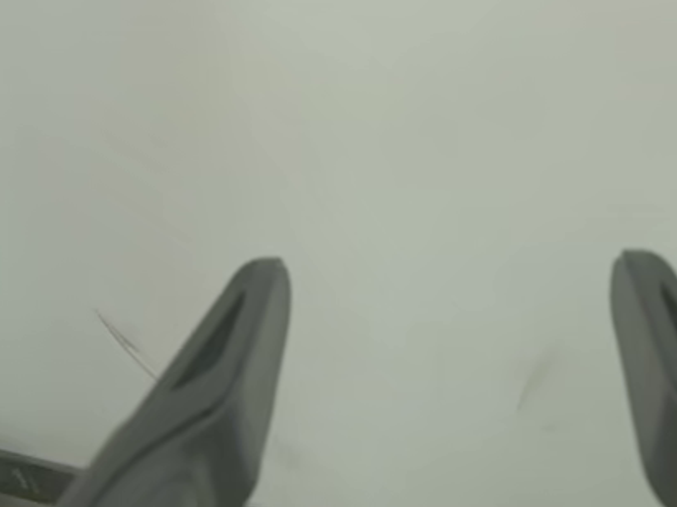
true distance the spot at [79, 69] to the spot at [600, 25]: 25.7 centimeters
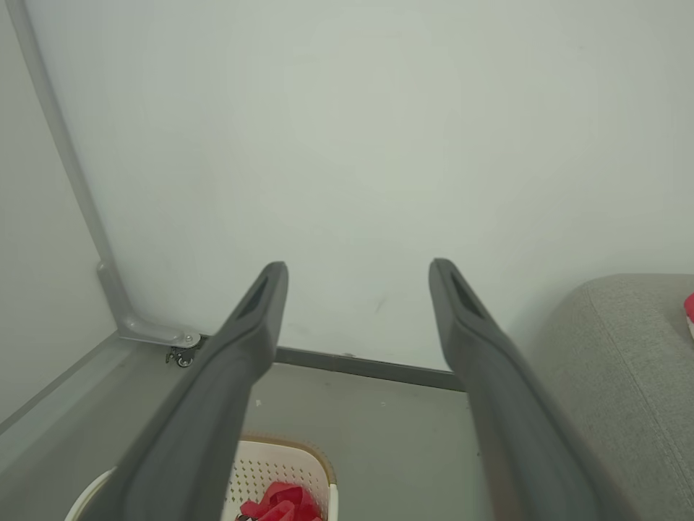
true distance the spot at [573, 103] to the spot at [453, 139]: 14.7 centimeters
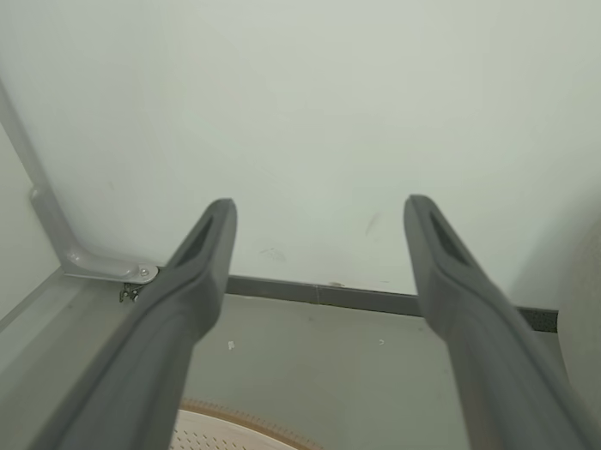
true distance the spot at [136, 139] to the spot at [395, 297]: 49.9 centimeters
